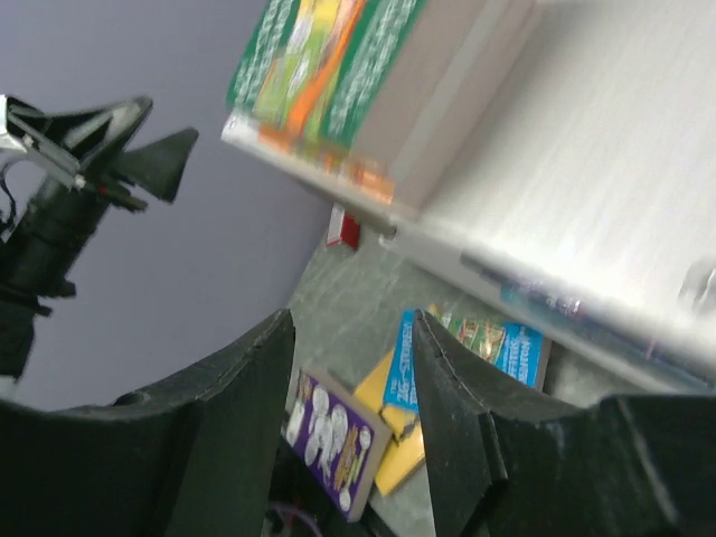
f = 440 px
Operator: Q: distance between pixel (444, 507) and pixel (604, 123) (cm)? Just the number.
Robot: 16.5
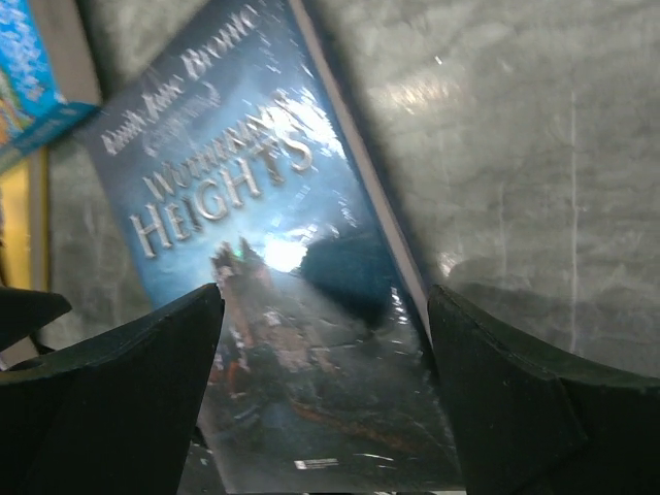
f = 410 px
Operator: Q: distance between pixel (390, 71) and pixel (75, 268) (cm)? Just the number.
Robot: 27.0
